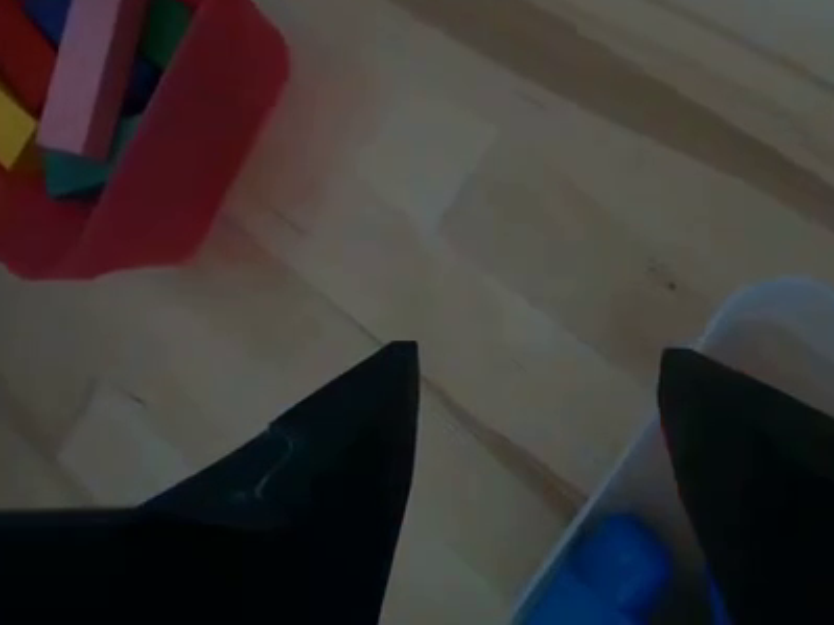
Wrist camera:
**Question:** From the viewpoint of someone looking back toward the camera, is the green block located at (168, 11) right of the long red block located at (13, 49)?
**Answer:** no

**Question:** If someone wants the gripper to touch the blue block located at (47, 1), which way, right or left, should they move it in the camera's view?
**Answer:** left

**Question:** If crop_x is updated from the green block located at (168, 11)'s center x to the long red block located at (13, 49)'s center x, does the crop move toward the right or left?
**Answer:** left

